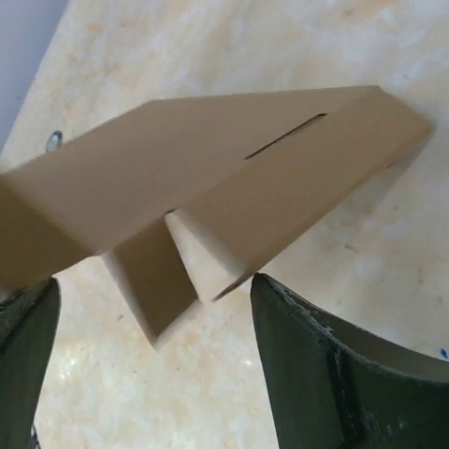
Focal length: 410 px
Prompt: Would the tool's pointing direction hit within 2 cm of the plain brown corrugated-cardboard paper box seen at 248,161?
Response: No

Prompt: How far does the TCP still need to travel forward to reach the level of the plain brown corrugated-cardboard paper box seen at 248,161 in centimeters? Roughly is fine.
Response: 4 cm

